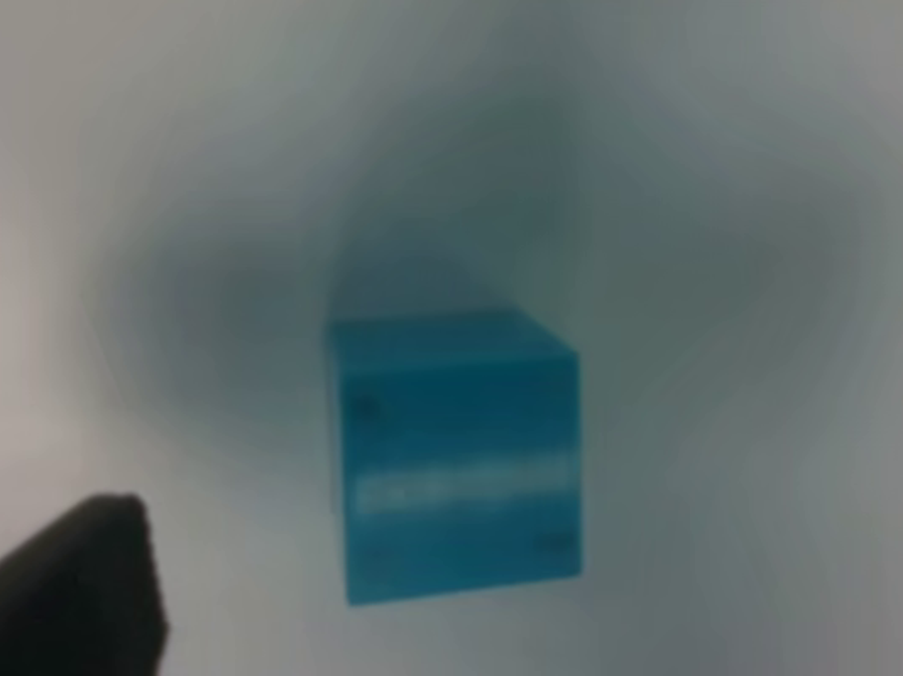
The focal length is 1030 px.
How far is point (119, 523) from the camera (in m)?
0.110
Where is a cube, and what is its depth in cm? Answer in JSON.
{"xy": [457, 414], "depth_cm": 15.7}
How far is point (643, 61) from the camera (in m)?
0.193
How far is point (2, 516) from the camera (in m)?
0.173
